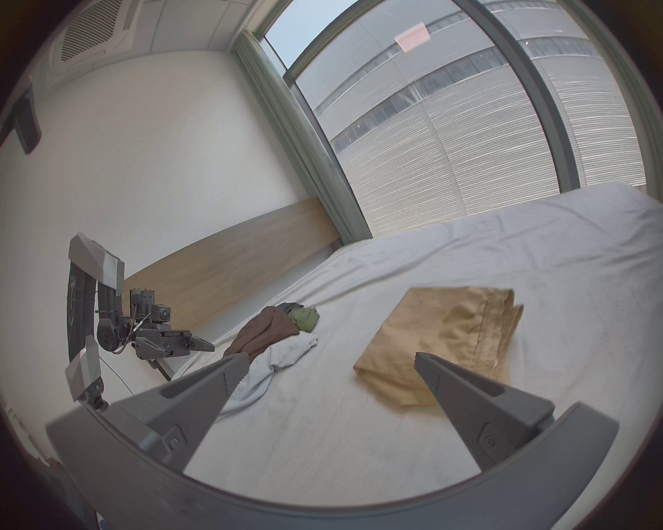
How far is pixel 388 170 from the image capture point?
3.560 ft

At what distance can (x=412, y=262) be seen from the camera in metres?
0.616

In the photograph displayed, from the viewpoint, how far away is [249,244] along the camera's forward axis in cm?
100.4

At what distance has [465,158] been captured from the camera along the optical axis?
753mm

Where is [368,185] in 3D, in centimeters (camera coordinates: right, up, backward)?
(27.5, 58.8, -123.1)

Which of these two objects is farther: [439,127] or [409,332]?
[439,127]

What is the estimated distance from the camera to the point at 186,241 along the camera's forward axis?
2.640 ft

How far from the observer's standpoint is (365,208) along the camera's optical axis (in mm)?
1323

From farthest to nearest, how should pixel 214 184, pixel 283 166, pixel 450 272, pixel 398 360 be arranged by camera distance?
pixel 283 166 → pixel 214 184 → pixel 450 272 → pixel 398 360

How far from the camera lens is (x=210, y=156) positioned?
3.028 feet

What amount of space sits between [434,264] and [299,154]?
4.184 ft

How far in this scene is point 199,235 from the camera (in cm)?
85.8

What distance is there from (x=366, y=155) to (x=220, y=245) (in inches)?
43.95

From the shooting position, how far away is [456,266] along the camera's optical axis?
456mm

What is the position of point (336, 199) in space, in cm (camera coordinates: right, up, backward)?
(4.5, 49.4, -129.1)

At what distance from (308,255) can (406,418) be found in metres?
1.144

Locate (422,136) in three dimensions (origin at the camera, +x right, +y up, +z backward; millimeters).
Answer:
(544, 767, -850)

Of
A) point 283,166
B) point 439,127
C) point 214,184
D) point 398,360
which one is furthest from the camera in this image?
point 283,166

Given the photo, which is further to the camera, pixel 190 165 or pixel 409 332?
pixel 190 165

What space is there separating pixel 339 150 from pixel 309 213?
549 mm

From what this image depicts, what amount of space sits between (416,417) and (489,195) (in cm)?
112.7

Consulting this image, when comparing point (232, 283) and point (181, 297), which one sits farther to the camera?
point (232, 283)

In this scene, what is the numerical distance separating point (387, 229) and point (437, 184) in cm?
47.4
